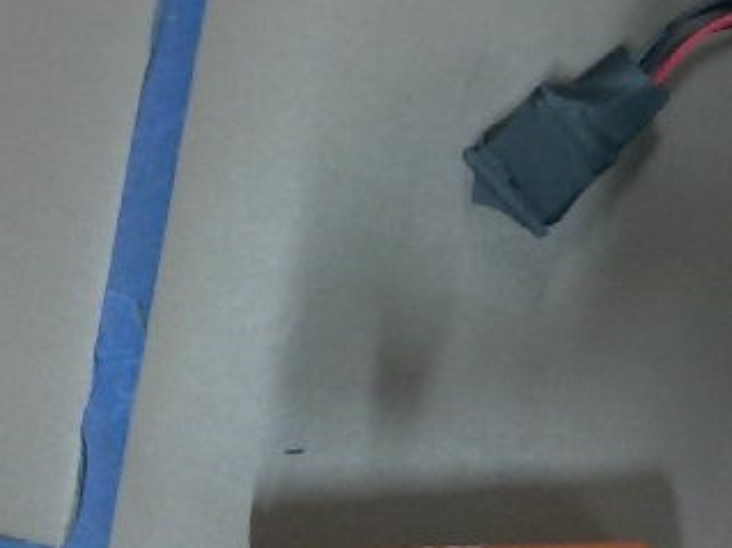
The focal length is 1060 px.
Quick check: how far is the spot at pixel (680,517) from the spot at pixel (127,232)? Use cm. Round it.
Somewhere around 12 centimetres.
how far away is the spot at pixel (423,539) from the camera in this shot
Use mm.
215 millimetres or so.
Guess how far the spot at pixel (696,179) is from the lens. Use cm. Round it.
I'd say 20 centimetres.
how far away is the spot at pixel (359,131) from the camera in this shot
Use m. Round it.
Roughly 0.21 metres.
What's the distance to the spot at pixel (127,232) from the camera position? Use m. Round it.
Looks like 0.22 metres.
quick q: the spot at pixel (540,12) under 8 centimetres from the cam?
no
